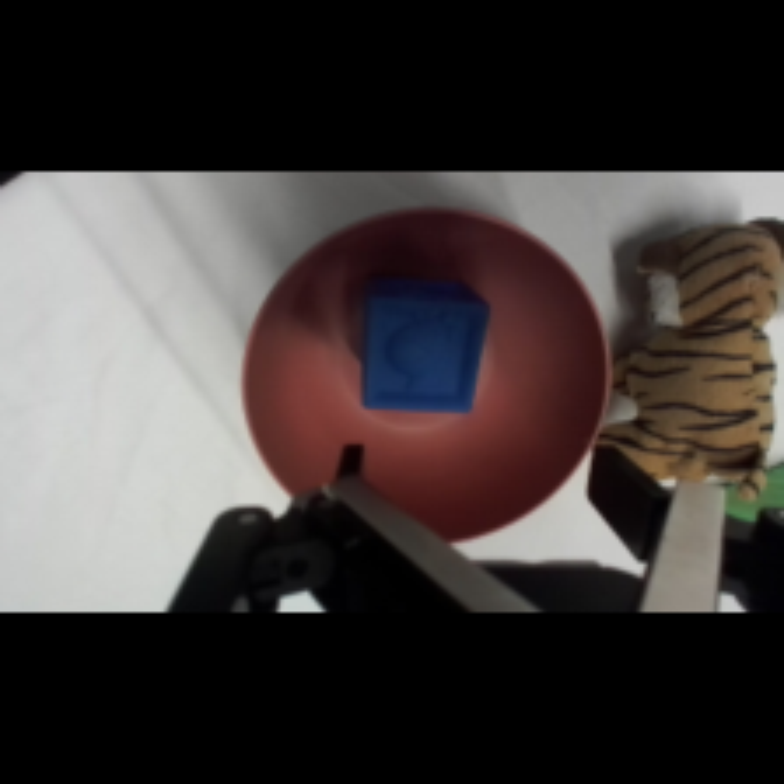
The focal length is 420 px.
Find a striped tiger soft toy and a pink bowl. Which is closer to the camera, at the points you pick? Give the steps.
Striped tiger soft toy: pixel (701, 390), depth ≈ 19.5 cm
Pink bowl: pixel (544, 390), depth ≈ 23.5 cm
Depths: 19.5 < 23.5
Closer: striped tiger soft toy
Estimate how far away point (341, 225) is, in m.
0.224
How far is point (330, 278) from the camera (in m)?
0.224
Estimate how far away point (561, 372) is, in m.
0.221
